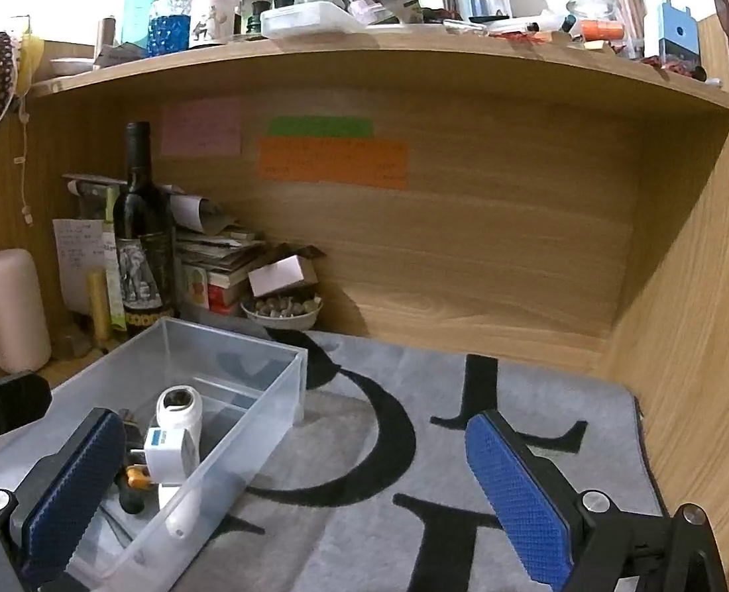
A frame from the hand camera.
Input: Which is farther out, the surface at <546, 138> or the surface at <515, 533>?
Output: the surface at <546, 138>
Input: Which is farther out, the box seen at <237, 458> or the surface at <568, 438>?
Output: the surface at <568, 438>
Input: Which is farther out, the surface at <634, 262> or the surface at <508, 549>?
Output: the surface at <634, 262>
